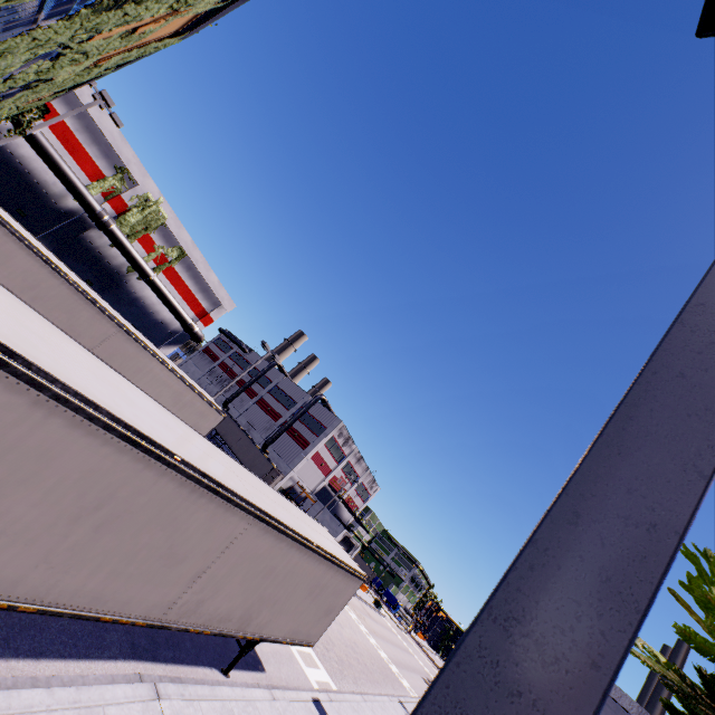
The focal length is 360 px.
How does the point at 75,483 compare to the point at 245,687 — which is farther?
the point at 245,687

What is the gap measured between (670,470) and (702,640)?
66 cm

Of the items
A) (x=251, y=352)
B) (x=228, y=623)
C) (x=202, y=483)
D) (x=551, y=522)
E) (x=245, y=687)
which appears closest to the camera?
(x=551, y=522)

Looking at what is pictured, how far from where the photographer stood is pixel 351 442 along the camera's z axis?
191ft

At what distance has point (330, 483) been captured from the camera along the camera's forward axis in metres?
58.8

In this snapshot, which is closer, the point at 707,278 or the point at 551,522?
the point at 551,522

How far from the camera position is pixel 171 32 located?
8.83m

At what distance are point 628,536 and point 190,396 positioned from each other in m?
20.5

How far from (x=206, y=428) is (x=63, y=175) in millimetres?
17789

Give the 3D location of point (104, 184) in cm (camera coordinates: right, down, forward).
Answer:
(-1715, -1170, 2423)

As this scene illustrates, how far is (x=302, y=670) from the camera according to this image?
1438 cm

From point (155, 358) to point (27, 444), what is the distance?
1365 cm

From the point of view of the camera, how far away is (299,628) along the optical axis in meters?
11.1

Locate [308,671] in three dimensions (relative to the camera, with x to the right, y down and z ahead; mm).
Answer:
(-2024, 13099, 14891)

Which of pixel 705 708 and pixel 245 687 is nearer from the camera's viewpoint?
pixel 705 708

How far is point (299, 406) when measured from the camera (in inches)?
2298

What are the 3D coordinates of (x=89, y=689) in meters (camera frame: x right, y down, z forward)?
(-4.39, 5.46, 5.87)

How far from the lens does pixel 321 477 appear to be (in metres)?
56.5

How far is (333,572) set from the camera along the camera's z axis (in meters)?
11.2

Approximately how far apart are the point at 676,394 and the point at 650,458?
170 mm

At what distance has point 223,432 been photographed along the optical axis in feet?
160

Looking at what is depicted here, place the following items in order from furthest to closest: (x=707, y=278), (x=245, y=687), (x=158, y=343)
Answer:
(x=158, y=343) → (x=245, y=687) → (x=707, y=278)

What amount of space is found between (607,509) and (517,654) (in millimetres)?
287
